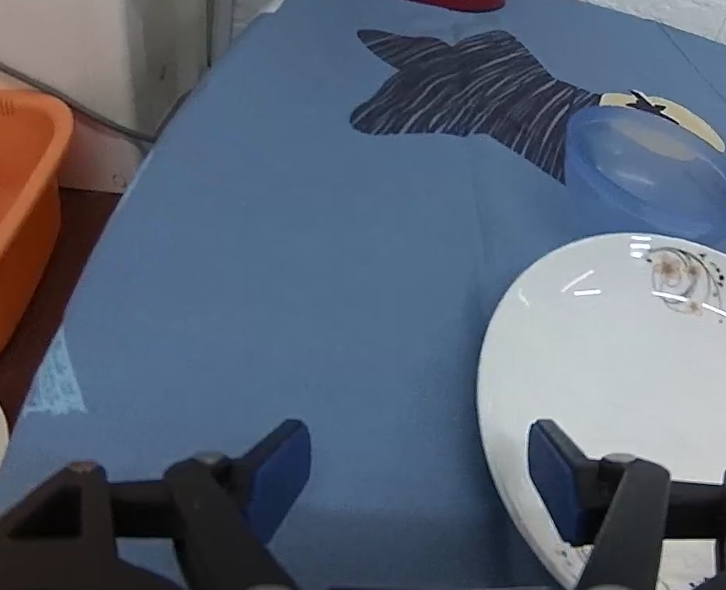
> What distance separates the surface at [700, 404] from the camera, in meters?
0.197 m
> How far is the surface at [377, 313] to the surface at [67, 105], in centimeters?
41.3 cm
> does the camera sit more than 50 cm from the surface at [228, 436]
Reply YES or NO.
NO
